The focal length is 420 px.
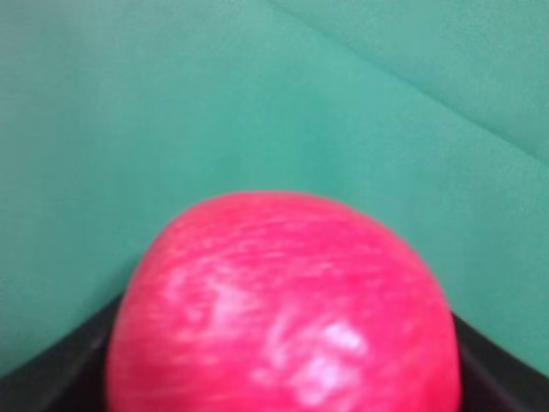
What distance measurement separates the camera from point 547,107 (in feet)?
0.537

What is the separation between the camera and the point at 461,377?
3.72 inches

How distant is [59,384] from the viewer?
82 mm

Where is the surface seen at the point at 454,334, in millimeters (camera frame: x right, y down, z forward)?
(41, 31, 97)

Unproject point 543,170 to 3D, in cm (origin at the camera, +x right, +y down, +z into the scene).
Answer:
(10.1, -1.1, 16.1)

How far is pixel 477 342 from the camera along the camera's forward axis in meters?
0.091

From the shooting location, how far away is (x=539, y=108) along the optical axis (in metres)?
0.164

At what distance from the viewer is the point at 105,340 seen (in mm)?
98

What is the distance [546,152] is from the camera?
6.35 inches

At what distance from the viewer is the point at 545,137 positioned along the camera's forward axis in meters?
0.162

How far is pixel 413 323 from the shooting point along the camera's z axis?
0.302ft
